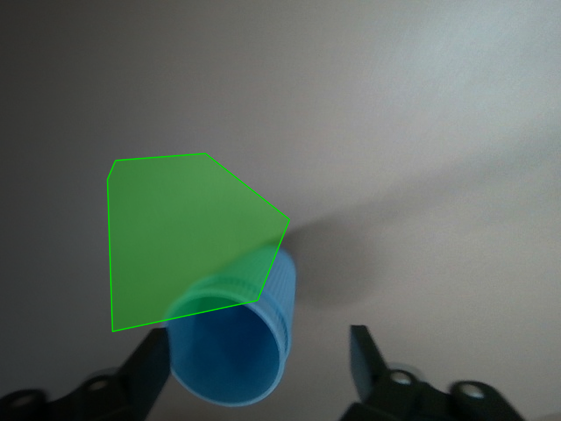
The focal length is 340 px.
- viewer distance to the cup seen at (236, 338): 267 mm
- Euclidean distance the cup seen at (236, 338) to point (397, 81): 246 mm
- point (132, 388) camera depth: 115 mm
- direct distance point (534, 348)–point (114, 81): 464 mm
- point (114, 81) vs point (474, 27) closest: Point (474, 27)
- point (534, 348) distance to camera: 305 mm
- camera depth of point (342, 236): 316 mm
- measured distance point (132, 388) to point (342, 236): 231 mm
